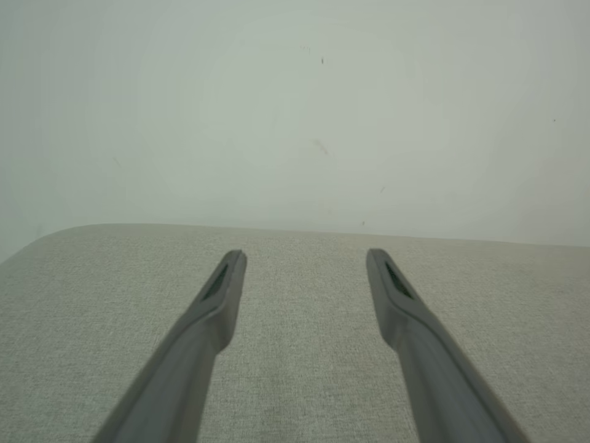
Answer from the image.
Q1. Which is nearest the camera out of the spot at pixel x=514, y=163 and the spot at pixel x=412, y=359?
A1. spot at pixel x=412, y=359

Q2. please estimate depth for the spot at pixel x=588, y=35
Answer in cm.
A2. 62.2

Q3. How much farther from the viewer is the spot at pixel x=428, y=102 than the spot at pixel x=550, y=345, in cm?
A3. 38.8

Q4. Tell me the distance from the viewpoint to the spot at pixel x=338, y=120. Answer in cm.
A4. 64.9

